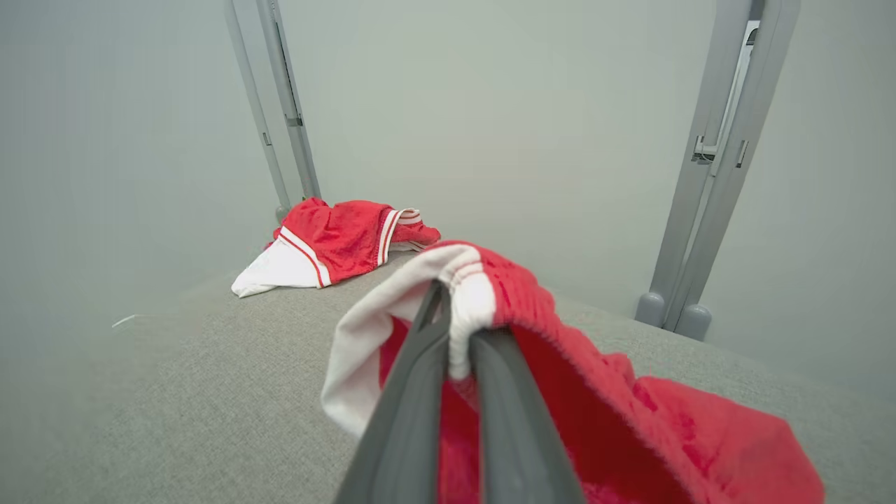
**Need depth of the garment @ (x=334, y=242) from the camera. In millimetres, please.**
Its depth is about 452 mm.

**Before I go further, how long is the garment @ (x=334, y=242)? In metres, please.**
About 0.249 m, I think.

